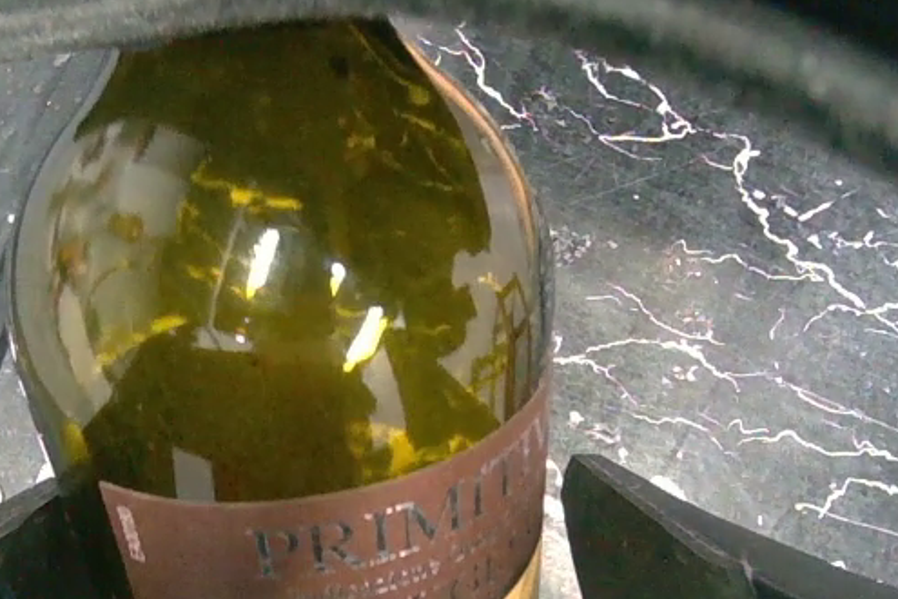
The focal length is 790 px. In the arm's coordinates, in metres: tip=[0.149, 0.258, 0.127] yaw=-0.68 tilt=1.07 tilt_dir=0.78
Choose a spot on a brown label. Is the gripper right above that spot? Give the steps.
Brown label: at (307, 587)
Spot straight below the gripper: (341, 468)
Error right in the image ≈ -0.015 m
Error up in the image ≈ -0.017 m
Image right, in the arm's axes = (cos(yaw), sin(yaw)) = (cos(-0.68), sin(-0.68)) = (0.778, -0.629)
Image up, in the arm's axes = (-sin(yaw), cos(yaw)) = (0.629, 0.778)
Move = error right × image right + error up × image up = -0.015 × (0.778, -0.629) + (-0.017) × (0.629, 0.778) = (-0.022, -0.004) m
Goal = tip + move = (0.149, 0.258) + (-0.022, -0.004) = (0.127, 0.254) m
Length of the move = √((-0.022)² + (-0.004)²) = 0.022 m
Lined up (within 0.02 m)? 0.022 ≥ 0.02, so no
